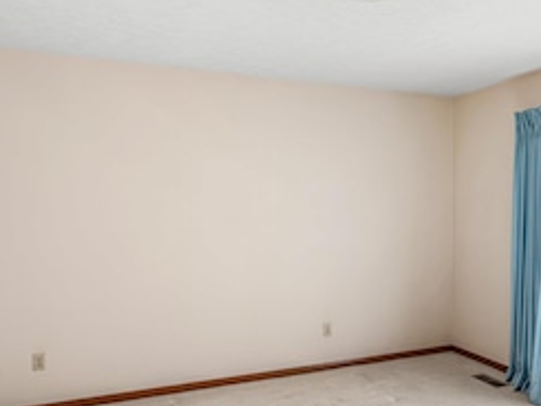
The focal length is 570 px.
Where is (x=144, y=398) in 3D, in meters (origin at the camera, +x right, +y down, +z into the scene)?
(-0.84, 1.43, 4.54)

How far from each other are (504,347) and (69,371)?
10.9 ft

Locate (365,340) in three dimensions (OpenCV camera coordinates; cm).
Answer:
(89, 125, 509)

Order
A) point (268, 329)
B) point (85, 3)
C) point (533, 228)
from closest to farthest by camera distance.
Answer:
point (85, 3), point (533, 228), point (268, 329)

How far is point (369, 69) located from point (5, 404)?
3.41 m

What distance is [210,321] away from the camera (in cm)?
474

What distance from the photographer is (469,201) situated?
5.05 metres

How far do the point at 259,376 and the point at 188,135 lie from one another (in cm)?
200

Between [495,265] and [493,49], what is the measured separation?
2.00 m

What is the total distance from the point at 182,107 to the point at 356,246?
1836 millimetres

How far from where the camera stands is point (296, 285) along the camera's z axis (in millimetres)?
4934

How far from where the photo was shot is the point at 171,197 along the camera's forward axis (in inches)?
183

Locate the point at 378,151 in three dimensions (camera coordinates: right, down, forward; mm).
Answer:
(1007, -472, 5094)

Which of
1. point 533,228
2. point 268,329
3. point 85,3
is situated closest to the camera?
point 85,3

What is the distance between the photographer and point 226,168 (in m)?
4.76

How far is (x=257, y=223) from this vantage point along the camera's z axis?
4.84m

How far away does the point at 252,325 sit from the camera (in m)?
4.83

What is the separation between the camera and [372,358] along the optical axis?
5.08 metres

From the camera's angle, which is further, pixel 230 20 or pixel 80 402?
pixel 80 402

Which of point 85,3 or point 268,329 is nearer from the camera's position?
point 85,3

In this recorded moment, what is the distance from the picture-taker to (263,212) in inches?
191

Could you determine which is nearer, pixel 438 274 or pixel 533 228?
pixel 533 228

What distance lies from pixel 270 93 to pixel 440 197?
186 centimetres
